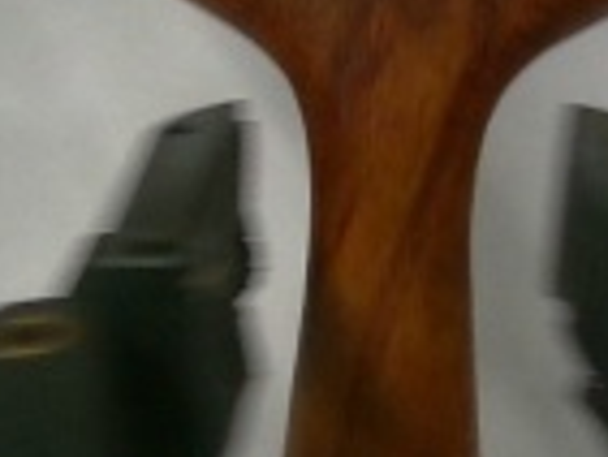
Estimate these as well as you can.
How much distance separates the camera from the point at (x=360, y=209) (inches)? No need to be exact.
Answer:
The camera is 3 in from the point at (x=360, y=209).
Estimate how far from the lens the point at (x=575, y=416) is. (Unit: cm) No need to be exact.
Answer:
20 cm or so.
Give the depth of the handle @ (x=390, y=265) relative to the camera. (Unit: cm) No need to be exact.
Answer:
8 cm from the camera.
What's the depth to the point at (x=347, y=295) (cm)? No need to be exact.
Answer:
Maybe 8 cm.
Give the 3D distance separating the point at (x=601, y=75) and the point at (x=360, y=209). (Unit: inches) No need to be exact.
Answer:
7 in
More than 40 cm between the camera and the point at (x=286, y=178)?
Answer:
No.
